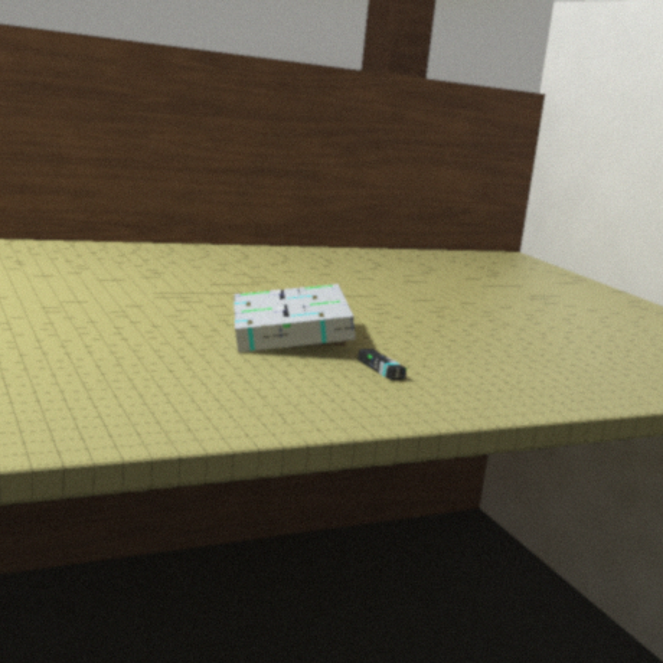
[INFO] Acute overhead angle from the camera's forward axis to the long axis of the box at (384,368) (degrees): 31 deg
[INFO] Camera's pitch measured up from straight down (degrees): 74 deg
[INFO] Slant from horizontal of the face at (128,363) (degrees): 0 deg
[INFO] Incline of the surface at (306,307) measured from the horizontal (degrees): 10 deg
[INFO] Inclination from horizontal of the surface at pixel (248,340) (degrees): 90 deg
